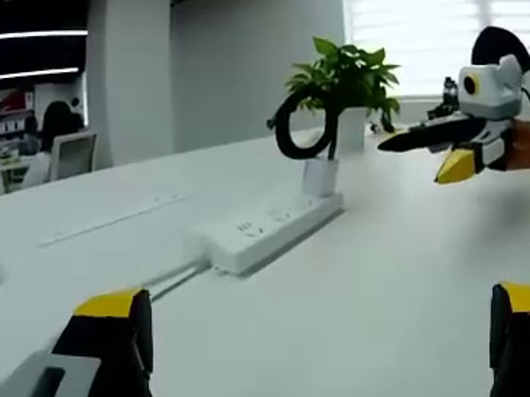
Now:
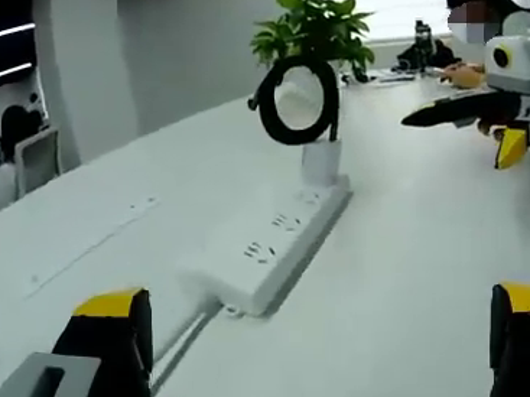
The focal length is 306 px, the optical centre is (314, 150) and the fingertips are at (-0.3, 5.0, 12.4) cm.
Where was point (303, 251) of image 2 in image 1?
[288, 239]
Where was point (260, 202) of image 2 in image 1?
[261, 200]
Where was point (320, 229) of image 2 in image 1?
[307, 227]
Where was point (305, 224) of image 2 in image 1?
[294, 218]
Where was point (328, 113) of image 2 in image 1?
[328, 134]
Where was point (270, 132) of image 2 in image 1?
[281, 147]
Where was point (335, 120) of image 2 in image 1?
[334, 141]
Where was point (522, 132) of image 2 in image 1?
[470, 151]
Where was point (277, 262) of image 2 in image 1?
[263, 238]
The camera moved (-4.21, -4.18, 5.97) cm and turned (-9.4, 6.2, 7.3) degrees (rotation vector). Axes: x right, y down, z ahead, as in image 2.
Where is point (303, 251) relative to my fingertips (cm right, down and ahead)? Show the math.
In image 1: (288, 239)
Lens distortion: small
With the camera's turn undone = (288, 239) rotated by (9.4, -6.2, -7.3) degrees = (264, 192)
Shift in y = 192 - 251 = -59 px
Pixels from centre = 192 - 150 = 42 px
Depth = (focal length * move down - pixels from centre * move ahead) / shift = (306 * (-4.18) - 42 * 5.97) / (-59) = (-1279.08 - 250.74) / (-59) = -1529.82 / (-59) = 25.9 cm
Right of the camera ≈ -0.9 cm
Down from the camera ≈ 8.9 cm
Offset = (right, down, depth) - fingertips = (-0.9, 8.9, 25.9) - (-0.3, 5.0, 12.4) = (-0.6, 3.9, 13.5) cm
Would the fingertips close on that exact spot? no
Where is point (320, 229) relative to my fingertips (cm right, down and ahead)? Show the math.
In image 1: (307, 227)
Lens distortion: small
With the camera's turn undone = (307, 227) rotated by (9.4, -6.2, -7.3) degrees = (281, 178)
Shift in y = 178 - 229 = -51 px
Pixels from centre = 178 - 150 = 28 px
Depth = (focal length * move down - pixels from centre * move ahead) / shift = (306 * (-4.18) - 28 * 5.97) / (-51) = (-1279.08 - 167.16) / (-51) = -1446.24 / (-51) = 28.4 cm
Right of the camera ≈ 0.6 cm
Down from the camera ≈ 7.5 cm
Offset = (right, down, depth) - fingertips = (0.6, 7.5, 28.4) - (-0.3, 5.0, 12.4) = (0.9, 2.5, 16.0) cm
Would the fingertips close on that exact spot? no
